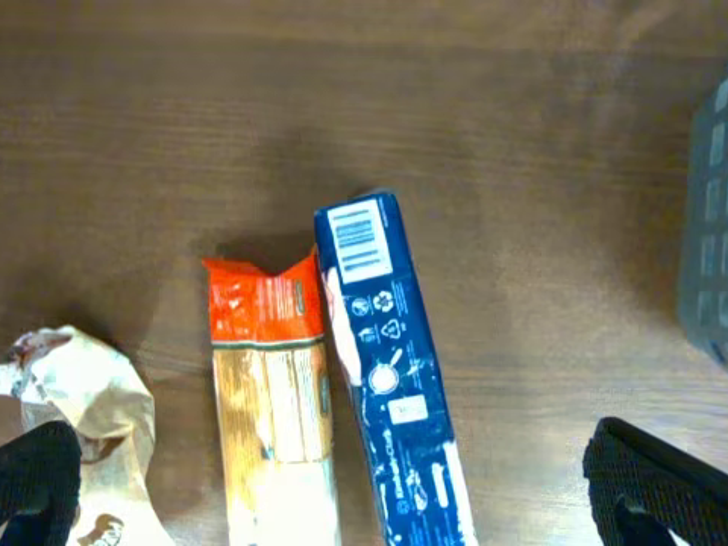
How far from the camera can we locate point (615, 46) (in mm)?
373

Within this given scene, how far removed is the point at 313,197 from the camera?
1.235 feet

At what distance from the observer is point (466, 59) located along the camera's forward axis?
37.6cm

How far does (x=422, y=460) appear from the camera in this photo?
295 millimetres

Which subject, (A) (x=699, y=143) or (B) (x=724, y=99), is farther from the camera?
(A) (x=699, y=143)

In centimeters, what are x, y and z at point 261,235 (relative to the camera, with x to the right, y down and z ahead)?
(-7.9, -2.8, 37.6)

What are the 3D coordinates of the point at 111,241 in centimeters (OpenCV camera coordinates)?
(-19.9, -2.4, 38.0)

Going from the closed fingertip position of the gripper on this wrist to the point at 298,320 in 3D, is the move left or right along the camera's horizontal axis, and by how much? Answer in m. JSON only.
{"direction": "left", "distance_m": 0.041}

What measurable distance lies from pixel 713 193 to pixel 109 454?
429 millimetres

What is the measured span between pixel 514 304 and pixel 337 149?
0.177 meters

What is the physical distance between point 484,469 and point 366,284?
17.8 centimetres

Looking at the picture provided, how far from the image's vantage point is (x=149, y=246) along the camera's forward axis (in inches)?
14.91

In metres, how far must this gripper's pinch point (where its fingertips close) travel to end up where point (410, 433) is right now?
0.212

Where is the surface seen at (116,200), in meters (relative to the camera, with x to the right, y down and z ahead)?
(-0.195, -0.057, 0.381)

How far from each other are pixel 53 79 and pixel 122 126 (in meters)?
0.070

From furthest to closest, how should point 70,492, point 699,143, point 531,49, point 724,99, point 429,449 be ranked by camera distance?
point 531,49 > point 699,143 > point 724,99 > point 429,449 > point 70,492

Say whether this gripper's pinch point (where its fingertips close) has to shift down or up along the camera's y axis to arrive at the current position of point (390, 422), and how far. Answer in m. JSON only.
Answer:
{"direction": "down", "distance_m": 0.056}

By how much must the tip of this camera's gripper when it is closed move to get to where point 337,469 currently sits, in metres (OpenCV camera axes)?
(-0.016, 0.114, 0.273)

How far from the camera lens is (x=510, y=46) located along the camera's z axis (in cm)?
37.6

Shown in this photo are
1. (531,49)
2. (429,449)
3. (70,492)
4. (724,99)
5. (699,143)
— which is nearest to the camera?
(70,492)

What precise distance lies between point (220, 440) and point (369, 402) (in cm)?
12.8

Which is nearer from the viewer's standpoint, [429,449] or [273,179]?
[429,449]

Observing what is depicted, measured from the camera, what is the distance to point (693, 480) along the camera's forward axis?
6.7cm

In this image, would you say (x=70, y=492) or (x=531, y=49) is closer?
(x=70, y=492)

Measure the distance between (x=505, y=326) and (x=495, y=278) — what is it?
0.037 m

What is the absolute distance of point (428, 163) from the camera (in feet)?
1.229

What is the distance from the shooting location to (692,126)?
0.369 m
